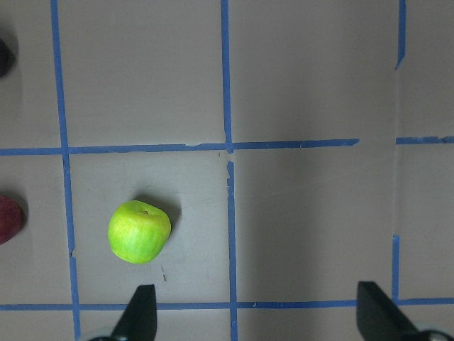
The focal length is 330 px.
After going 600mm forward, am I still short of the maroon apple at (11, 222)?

no

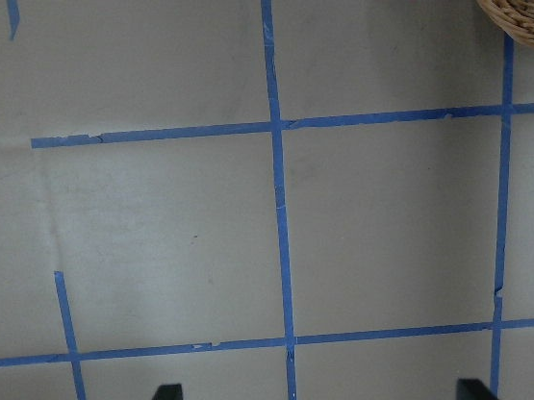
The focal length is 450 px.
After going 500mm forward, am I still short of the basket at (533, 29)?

no

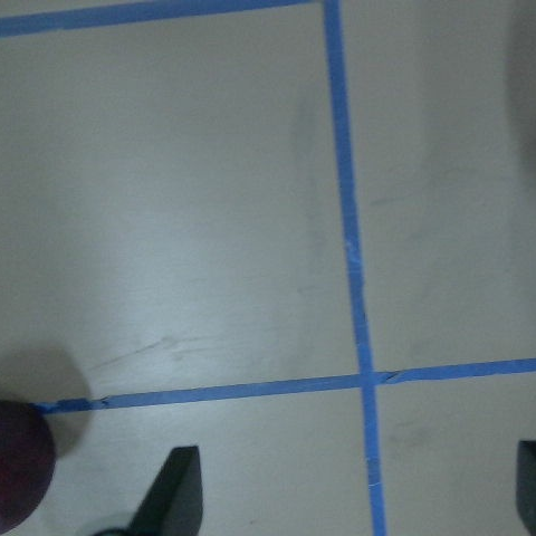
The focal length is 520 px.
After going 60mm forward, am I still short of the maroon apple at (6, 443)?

yes

